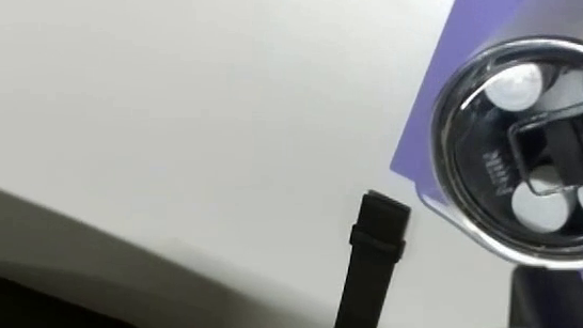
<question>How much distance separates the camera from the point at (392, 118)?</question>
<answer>16 inches.</answer>
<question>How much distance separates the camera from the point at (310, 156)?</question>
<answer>17 inches.</answer>
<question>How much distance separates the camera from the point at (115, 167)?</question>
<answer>20 inches.</answer>
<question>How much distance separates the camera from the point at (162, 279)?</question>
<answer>21 inches.</answer>
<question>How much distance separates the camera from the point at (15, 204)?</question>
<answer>23 inches.</answer>
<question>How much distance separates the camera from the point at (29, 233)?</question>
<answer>23 inches.</answer>
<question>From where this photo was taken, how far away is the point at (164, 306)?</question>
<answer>22 inches.</answer>
